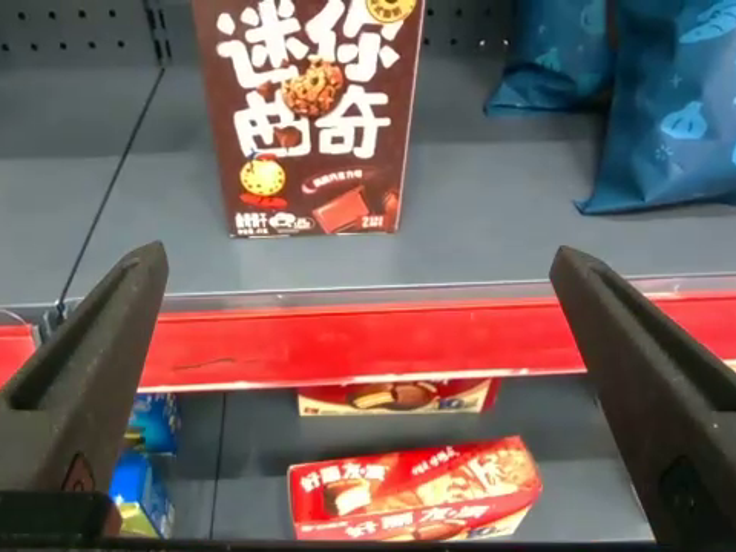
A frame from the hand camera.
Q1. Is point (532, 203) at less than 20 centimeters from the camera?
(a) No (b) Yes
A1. a

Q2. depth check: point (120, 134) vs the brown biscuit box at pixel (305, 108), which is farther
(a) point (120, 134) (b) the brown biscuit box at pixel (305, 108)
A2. a

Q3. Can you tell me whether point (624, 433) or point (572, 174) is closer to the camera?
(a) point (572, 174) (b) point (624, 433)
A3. b

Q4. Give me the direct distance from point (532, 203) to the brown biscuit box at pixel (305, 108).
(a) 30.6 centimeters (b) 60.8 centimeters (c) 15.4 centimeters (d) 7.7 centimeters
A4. c

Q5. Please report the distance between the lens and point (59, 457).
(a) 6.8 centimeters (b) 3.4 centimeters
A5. a

